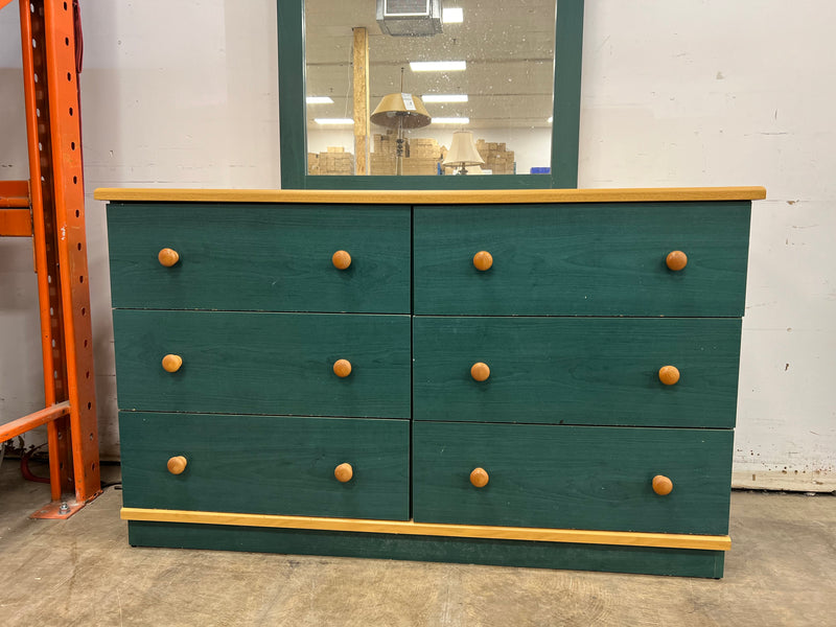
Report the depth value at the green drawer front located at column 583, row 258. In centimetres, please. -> Approx. 121.8 cm.
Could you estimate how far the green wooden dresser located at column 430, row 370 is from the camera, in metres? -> Approx. 1.274 m.
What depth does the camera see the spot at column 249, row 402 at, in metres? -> Approx. 1.311 m.
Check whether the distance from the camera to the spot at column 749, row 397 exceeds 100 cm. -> Yes.
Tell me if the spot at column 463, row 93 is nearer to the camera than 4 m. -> Yes.
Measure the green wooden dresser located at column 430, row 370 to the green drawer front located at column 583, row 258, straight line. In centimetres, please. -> Approx. 39.0 cm.
